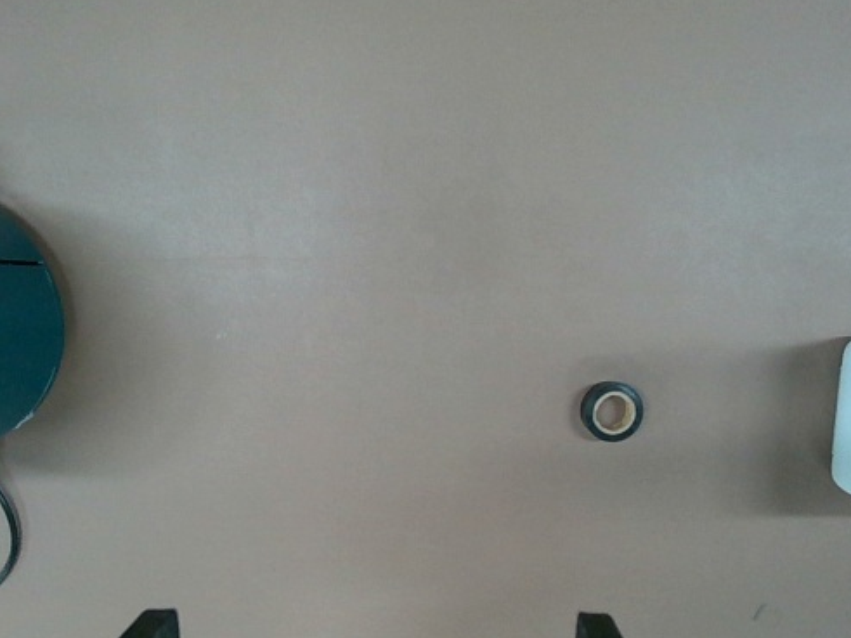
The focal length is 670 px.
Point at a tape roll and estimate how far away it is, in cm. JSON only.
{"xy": [612, 411], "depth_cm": 60.7}
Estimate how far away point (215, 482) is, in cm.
62.6
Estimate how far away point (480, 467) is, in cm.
62.0
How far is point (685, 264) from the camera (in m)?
0.586
